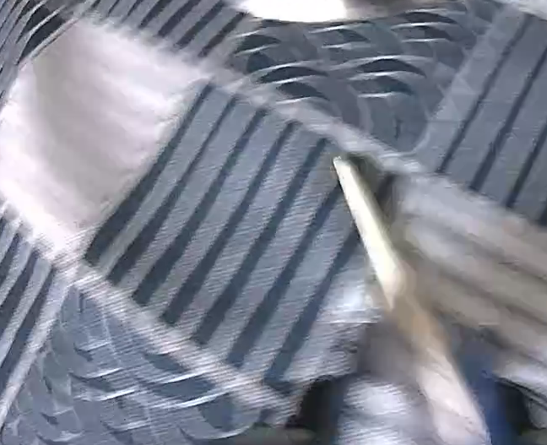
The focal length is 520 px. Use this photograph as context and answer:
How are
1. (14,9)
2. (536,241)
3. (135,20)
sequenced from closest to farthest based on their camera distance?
1. (536,241)
2. (135,20)
3. (14,9)

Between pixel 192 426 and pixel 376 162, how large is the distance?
3.45 inches

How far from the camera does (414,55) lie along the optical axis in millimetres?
150

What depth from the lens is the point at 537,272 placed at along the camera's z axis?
0.12 m

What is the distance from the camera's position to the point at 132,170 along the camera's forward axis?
15.9 centimetres

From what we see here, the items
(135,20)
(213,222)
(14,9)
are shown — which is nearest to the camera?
(213,222)

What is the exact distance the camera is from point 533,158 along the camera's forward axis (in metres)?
0.13

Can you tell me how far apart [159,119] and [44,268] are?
60 millimetres

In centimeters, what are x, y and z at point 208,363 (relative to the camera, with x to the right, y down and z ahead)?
(-1.9, 3.7, 13.5)

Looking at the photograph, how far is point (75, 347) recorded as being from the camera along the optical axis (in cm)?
14.5

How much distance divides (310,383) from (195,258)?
47 millimetres

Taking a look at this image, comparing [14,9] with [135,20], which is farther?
[14,9]

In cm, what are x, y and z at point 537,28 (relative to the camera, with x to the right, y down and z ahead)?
(8.3, -6.4, 14.5)

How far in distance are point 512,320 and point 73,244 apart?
13.0cm

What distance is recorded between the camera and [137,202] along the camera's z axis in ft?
0.51

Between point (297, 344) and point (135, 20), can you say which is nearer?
point (297, 344)

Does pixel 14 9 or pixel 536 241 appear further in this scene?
pixel 14 9

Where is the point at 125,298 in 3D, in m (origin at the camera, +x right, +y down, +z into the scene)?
(-0.044, 0.021, 0.146)

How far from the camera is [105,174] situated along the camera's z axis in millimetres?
161

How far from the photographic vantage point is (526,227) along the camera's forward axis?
12.7cm

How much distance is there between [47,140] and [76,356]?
2.93 inches

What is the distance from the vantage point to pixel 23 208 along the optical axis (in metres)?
0.17

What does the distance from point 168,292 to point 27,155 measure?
7.8 centimetres
